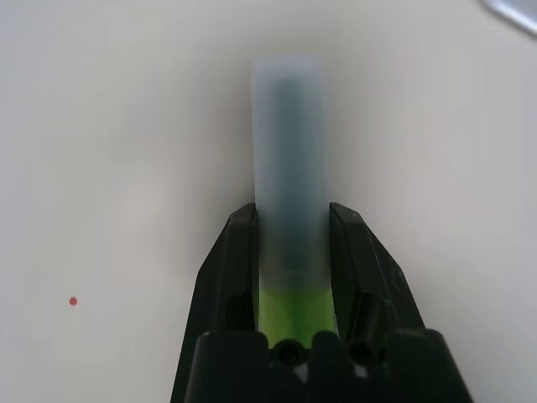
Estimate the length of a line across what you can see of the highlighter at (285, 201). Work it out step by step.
Real size ≈ 2.5 cm
Edge pixels: (255, 203), (328, 200)
Size in pixels = √((328 - 255)² + (203 - 200)²) = 73 px
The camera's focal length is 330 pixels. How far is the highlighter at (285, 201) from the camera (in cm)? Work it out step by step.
Depth = focal length × real size / size in pixels = 330 × 2.5 / 73 = 11.3 cm
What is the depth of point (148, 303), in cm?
15.4
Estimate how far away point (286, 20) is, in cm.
14.0
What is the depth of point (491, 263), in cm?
13.0
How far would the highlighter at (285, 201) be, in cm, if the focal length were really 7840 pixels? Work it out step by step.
Depth = focal length × real size / size in pixels = 7840 × 2.5 / 73 = 268.5 cm
